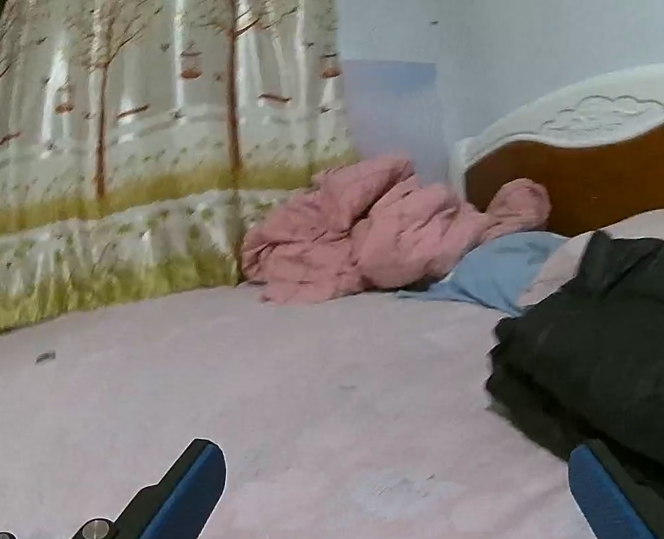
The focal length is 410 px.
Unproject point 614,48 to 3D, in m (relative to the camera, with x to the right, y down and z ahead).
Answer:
(0.687, -0.612, 0.770)

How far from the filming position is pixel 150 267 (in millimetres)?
1335

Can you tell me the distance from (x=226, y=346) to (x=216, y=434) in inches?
12.87

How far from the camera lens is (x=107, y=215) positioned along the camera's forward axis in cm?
129.8

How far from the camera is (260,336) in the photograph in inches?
29.66

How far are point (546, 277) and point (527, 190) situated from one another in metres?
0.529

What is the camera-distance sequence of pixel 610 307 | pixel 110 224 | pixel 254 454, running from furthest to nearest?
pixel 110 224, pixel 254 454, pixel 610 307

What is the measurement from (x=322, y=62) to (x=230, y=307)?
37.97 inches

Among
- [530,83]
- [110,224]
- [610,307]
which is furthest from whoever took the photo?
[110,224]

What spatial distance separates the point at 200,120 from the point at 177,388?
1006 mm

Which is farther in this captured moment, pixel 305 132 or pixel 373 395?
pixel 305 132

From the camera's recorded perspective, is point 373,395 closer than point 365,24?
Yes

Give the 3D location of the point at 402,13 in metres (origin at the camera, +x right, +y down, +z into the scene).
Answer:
(0.245, -1.090, 1.477)

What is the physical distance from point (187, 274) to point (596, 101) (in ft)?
4.420

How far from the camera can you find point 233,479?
0.313m

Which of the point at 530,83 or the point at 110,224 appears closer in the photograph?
the point at 530,83

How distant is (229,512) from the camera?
0.264 meters

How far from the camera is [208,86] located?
1271 mm

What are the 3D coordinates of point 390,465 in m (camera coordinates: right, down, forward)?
(0.044, 0.157, 0.304)

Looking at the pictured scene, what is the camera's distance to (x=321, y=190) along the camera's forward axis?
1.220 m

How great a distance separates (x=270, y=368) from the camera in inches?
22.74

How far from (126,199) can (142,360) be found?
32.07 inches

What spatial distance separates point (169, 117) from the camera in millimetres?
1244
